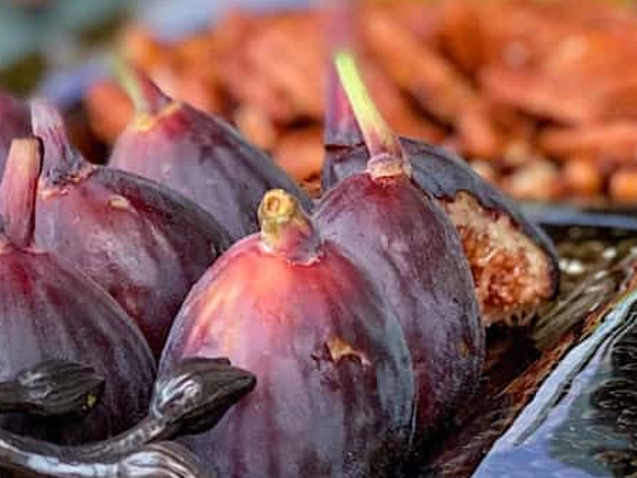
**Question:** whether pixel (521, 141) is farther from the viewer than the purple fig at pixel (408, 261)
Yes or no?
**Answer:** yes

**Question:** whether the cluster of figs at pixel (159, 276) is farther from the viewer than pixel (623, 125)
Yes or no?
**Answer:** no

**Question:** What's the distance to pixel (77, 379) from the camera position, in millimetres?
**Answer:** That's 509 millimetres.

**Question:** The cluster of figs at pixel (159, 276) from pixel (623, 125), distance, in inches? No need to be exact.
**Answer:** Around 8 inches, point to point.

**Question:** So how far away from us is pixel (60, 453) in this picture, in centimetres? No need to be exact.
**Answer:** That's 50 centimetres.

